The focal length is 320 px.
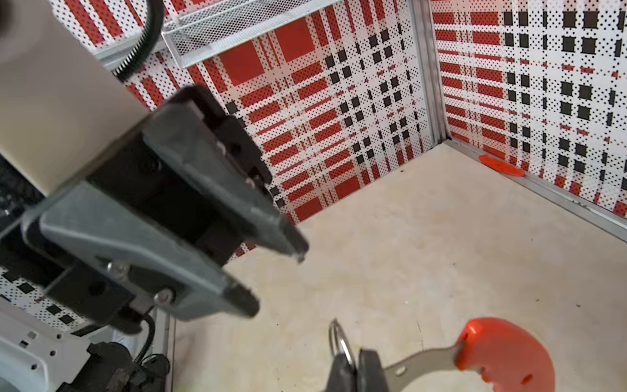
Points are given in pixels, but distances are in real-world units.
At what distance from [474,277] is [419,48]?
51.2 centimetres

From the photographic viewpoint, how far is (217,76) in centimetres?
65.9

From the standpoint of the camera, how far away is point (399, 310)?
1.615 feet

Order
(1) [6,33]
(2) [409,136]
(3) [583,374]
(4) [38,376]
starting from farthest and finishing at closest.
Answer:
(2) [409,136] → (4) [38,376] → (3) [583,374] → (1) [6,33]

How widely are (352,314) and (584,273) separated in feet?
1.137

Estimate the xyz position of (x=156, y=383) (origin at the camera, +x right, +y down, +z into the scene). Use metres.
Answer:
(-0.250, 0.285, 0.563)

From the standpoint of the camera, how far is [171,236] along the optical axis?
119 mm

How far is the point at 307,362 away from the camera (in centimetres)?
49.3

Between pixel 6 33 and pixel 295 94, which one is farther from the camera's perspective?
pixel 295 94

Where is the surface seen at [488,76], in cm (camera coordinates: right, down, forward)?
(36.2, -23.0, 62.5)

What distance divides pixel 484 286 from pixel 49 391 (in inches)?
22.37

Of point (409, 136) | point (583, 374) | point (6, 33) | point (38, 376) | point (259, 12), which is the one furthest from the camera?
point (409, 136)

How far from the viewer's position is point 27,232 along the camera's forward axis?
0.421 feet

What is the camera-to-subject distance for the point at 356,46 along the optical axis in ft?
2.320

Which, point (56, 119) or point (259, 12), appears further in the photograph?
point (259, 12)

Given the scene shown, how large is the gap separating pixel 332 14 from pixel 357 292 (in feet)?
1.712

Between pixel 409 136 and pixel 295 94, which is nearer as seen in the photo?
pixel 295 94

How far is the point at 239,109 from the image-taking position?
0.697m

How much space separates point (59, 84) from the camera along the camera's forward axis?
12.7 cm

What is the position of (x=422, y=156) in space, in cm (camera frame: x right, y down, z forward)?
(27.9, -9.4, 78.5)

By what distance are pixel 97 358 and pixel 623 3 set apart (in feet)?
2.618

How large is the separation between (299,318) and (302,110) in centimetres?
41.4

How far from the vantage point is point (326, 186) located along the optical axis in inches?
32.81
